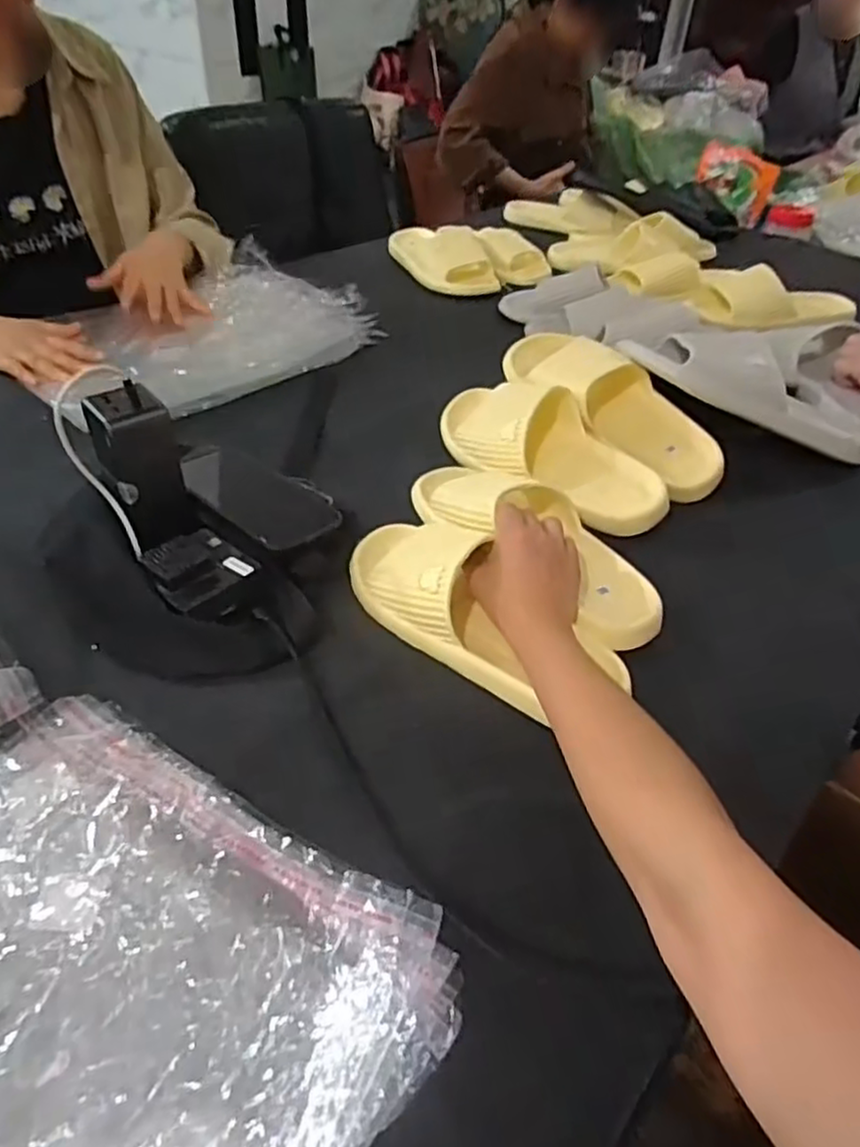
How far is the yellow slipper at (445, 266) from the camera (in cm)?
110.6
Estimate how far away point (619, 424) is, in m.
0.67
